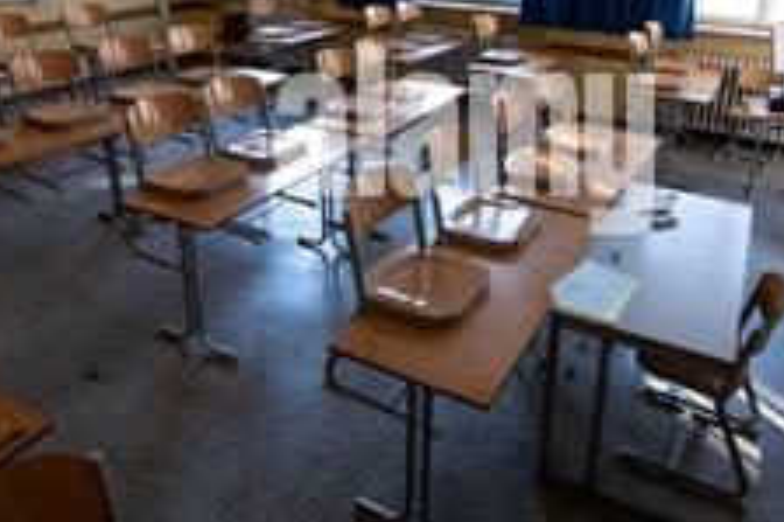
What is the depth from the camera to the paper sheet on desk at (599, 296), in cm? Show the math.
Edge pixels: (554, 284), (628, 304)
True size parallel to the image plane ≈ 22.0 cm
Size in pixels = √((628 - 554)² + (304 - 284)²) = 77 px
Focal length ≈ 670 px
Depth = focal length × true size / size in pixels = 670 × 22.0 / 77 = 191.4 cm
